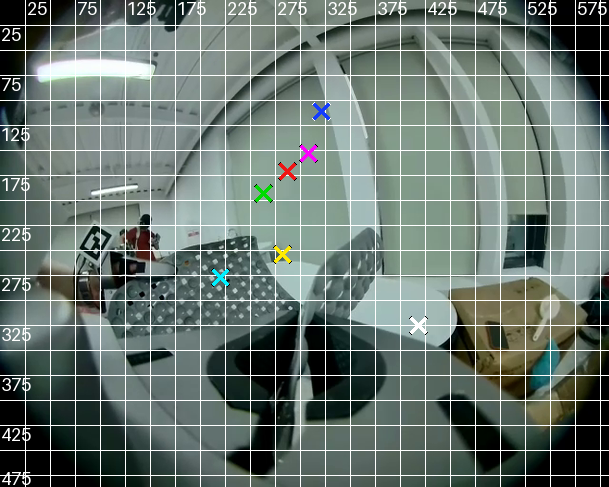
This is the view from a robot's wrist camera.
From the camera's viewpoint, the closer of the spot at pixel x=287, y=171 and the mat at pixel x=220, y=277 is the mat at pixel x=220, y=277.
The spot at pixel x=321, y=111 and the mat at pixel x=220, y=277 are 1.51 m apart.
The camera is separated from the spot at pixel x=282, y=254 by 1.62 m.
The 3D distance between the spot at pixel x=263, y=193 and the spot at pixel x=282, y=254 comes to 0.74 m.
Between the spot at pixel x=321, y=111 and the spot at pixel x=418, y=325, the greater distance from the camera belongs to the spot at pixel x=321, y=111.
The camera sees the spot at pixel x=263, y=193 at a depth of 1.58 m.
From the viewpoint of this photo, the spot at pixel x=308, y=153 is 1.20 m away.
